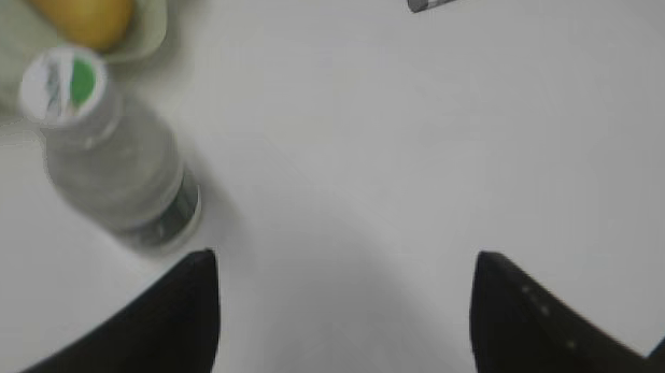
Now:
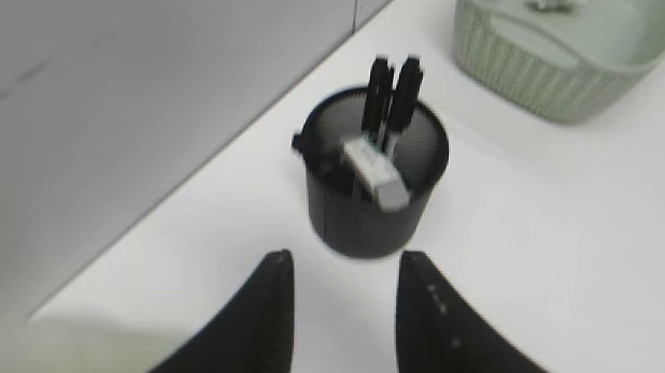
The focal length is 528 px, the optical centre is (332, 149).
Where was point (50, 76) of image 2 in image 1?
out of view
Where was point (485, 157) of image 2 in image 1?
out of view
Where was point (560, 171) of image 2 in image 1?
out of view
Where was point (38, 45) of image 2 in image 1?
out of view
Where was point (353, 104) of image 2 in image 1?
out of view
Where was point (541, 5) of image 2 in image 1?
out of view
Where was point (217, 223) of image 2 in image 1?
out of view
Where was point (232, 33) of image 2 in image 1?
out of view
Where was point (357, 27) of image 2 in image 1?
out of view
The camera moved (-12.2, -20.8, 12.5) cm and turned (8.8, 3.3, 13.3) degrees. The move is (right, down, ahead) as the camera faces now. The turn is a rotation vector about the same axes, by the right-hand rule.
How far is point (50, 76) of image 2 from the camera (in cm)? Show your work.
In image 1: out of view, so can't triangulate
Estimated depth ≈ 24.3 cm
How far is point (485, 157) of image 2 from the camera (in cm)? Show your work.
In image 1: out of view, so can't triangulate
Estimated depth ≈ 40.5 cm
